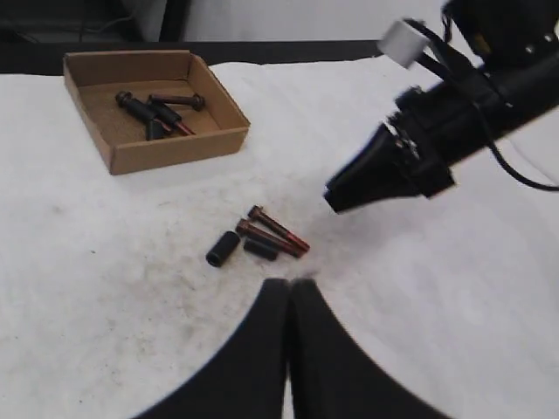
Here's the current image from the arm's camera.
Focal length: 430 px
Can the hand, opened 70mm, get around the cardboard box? no
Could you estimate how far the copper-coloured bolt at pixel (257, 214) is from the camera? 444mm
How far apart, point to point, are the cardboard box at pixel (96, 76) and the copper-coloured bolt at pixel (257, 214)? 252mm
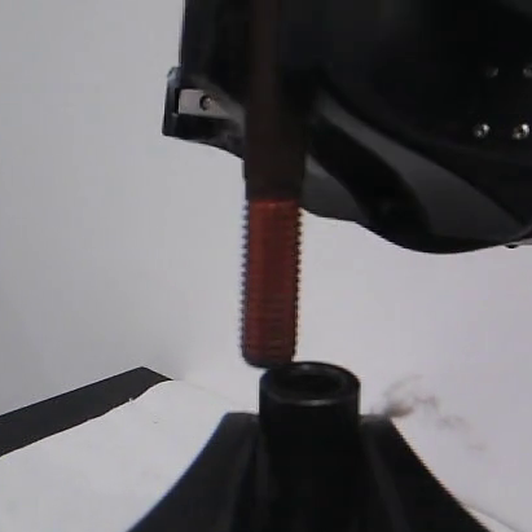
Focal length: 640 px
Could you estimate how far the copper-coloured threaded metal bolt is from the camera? 101mm
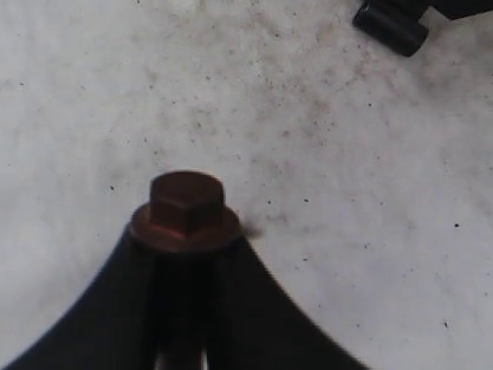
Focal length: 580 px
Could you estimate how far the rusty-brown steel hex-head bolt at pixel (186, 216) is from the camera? 102mm
